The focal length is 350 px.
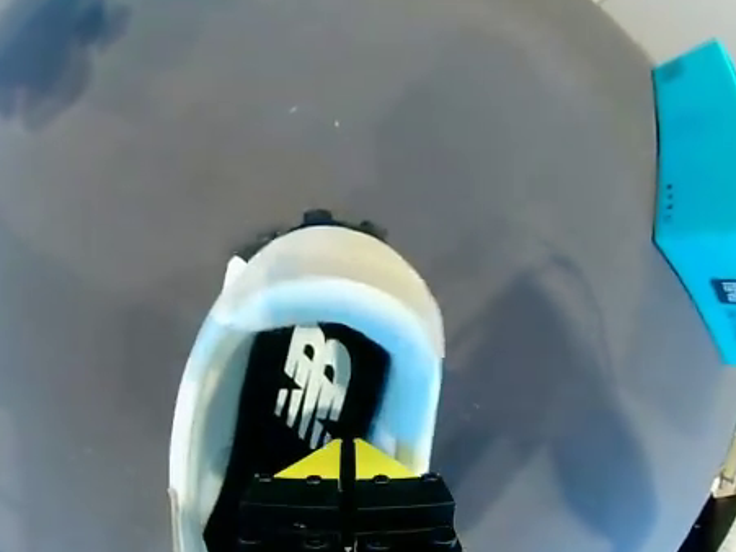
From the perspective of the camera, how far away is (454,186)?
0.20 meters

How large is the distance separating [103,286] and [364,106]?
185 millimetres

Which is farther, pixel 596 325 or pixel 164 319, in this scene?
pixel 596 325

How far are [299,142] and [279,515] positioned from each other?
7.00 inches

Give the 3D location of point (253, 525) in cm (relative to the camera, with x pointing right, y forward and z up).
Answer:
(-2.5, 5.8, -5.4)

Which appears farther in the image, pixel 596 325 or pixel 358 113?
pixel 596 325

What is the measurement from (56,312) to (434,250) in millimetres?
234

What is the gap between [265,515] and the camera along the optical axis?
61 mm

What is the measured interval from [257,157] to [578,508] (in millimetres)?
386

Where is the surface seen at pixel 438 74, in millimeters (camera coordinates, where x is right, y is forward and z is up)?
(49, 206, 141)

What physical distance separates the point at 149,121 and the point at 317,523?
0.22 meters

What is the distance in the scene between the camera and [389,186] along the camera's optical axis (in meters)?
0.19

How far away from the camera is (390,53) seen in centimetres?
19.9

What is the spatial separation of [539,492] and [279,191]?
11.29 inches

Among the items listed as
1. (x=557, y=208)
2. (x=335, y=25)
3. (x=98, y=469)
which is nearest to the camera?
(x=98, y=469)

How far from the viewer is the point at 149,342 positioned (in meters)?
0.16

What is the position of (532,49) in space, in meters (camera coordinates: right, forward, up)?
(0.147, 0.231, 0.205)

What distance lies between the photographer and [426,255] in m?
0.20

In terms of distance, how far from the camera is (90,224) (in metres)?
0.15

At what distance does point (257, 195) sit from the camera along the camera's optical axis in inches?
6.91

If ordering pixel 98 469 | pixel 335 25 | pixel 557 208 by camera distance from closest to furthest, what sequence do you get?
pixel 98 469
pixel 335 25
pixel 557 208

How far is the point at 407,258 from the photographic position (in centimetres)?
19.2

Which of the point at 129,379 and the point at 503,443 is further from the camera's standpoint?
the point at 503,443
